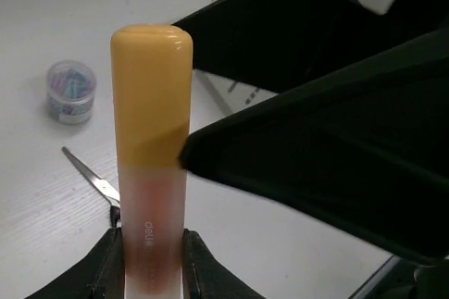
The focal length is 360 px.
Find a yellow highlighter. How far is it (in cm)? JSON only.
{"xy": [152, 54], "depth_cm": 9.9}
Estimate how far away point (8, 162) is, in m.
0.419
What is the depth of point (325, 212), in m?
0.103
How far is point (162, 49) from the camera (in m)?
0.099
